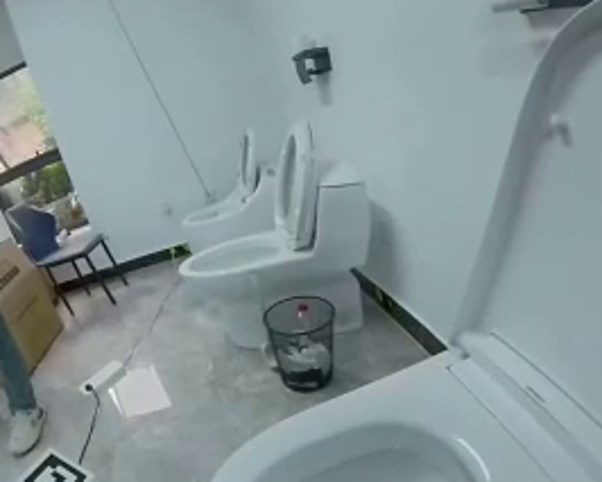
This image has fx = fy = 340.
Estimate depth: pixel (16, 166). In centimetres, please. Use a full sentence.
In this image, the depth of pixel (16, 166) is roughly 242 cm.
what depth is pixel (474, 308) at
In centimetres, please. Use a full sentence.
The z-distance from the camera to pixel (474, 308) is 58 cm.
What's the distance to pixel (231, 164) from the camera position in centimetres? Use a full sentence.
Pixel (231, 164) lies at roughly 263 cm from the camera.
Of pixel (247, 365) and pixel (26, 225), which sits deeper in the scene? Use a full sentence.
Between pixel (247, 365) and pixel (26, 225), the more distant from the lens is pixel (26, 225).
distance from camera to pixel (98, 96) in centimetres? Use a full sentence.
Pixel (98, 96) is at a depth of 227 cm.
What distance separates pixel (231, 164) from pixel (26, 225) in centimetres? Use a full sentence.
A straight line from pixel (231, 164) to pixel (26, 225) would be 153 cm long.
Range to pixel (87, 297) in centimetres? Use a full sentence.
The depth of pixel (87, 297) is 226 cm.
